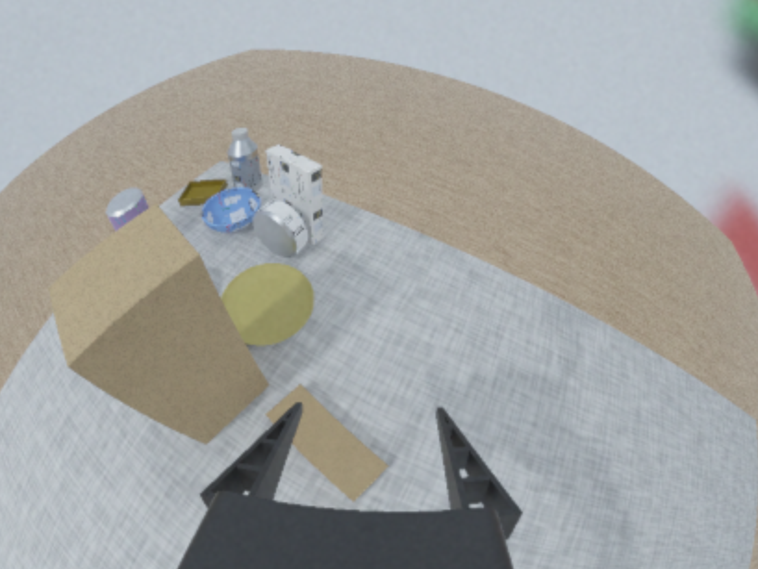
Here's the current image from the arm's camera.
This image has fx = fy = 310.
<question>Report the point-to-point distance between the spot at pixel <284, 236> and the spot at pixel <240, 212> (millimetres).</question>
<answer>170mm</answer>
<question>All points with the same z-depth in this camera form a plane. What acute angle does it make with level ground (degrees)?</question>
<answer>38°</answer>
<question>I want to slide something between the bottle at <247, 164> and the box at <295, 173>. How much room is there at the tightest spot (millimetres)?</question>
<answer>97mm</answer>
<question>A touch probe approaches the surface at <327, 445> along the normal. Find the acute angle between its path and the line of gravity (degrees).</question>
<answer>0°</answer>
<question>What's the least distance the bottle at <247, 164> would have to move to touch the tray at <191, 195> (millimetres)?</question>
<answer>20mm</answer>
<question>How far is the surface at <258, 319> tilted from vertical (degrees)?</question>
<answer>90°</answer>
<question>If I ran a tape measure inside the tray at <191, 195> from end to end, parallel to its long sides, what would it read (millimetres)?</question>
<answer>84mm</answer>
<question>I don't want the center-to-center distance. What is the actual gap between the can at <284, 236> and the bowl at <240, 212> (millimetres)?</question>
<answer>28mm</answer>
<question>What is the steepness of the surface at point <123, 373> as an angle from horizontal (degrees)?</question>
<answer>90°</answer>
